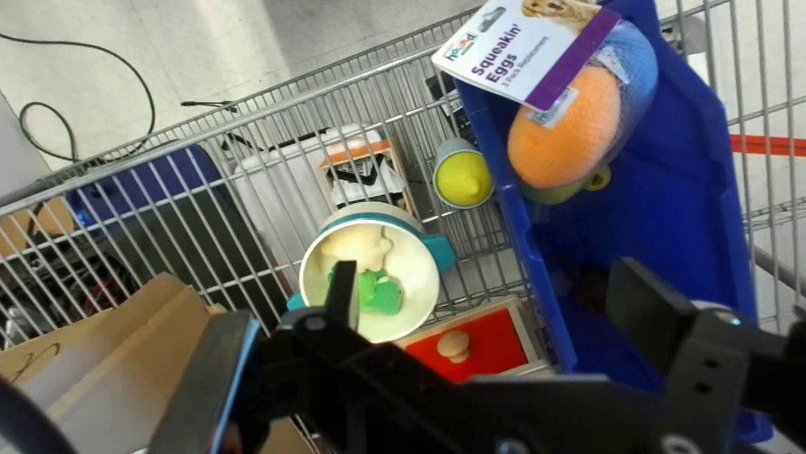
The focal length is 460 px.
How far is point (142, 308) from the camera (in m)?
0.434
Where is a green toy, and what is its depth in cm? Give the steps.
Position in the image: (379, 287)
Opposite edges: (379, 271), (379, 311)
Size in pixels = 311 − 271 = 40 px
Actual size ≈ 3.9 cm
Depth = focal length × actual size / size in pixels = 460 × 3.9 / 40 = 44.9 cm
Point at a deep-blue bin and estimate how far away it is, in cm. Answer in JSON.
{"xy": [662, 218], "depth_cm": 36.9}
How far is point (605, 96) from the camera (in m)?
0.258
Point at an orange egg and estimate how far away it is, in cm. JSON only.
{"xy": [555, 155], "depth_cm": 26.5}
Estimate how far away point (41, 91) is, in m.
1.099
